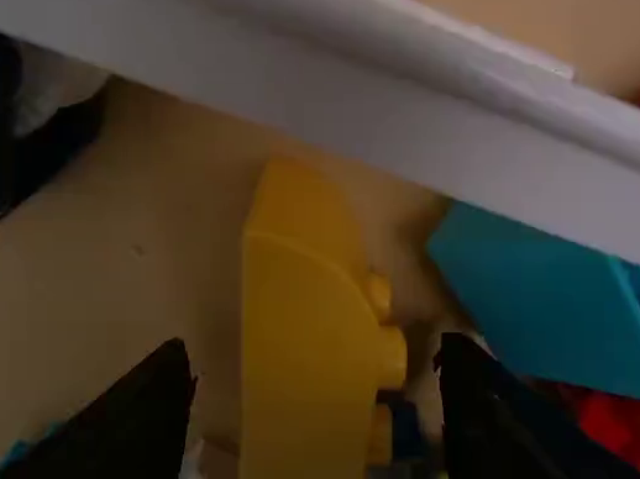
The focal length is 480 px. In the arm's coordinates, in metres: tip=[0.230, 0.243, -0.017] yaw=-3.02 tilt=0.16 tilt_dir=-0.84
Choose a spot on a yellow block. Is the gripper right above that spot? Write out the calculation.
Yellow block: pixel (298, 343)
Where the gripper would land: (317, 362)
Offset right in the image ≈ 0.000 m
Offset up in the image ≈ 0.021 m
Image right, in the arm's axes = (cos(yaw), sin(yaw)) = (cos(-3.02), sin(-3.02)) = (-0.993, -0.121)
Image up, in the arm's axes = (-sin(yaw), cos(yaw)) = (0.121, -0.993)
Move = offset right × image right + offset up × image up = 0.000 × (-0.993, -0.121) + 0.021 × (0.121, -0.993) = (0.003, -0.021) m
New position = tip + move = (0.230, 0.243) + (0.003, -0.021) = (0.233, 0.222) m
Distance to move = √(0.003² + (-0.021)²) = 0.021 m
Lined up (within 0.02 m)? 0.021 ≥ 0.02, so no
